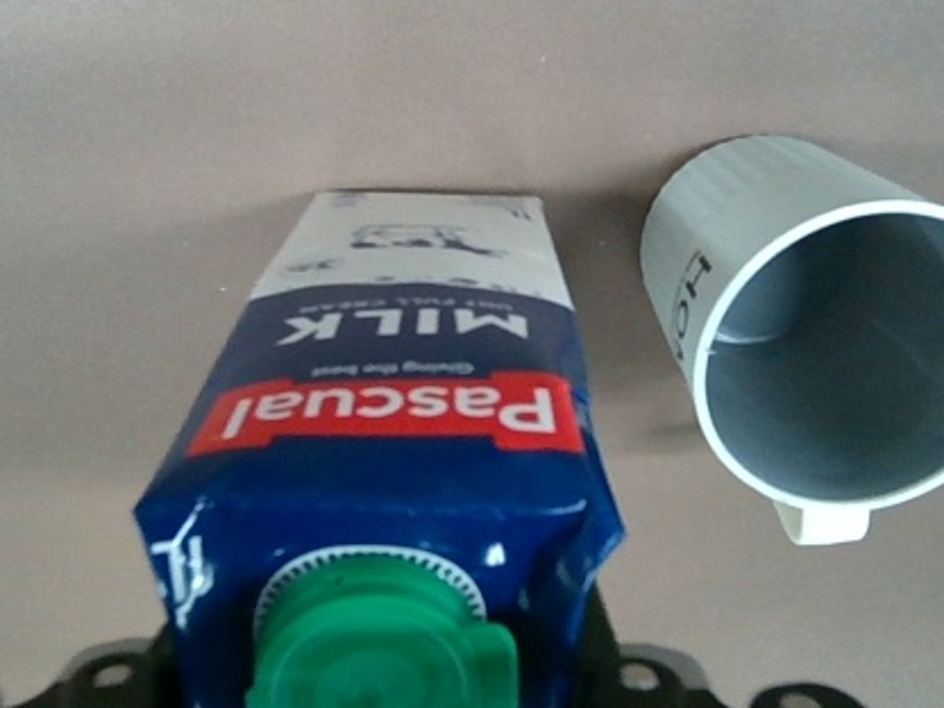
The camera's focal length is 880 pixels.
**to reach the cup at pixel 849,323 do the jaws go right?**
Yes.

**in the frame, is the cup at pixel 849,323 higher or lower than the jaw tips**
Higher.

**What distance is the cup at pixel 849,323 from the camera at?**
11.0 inches.

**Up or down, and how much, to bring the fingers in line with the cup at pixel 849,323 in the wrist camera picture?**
1.7 inches up.

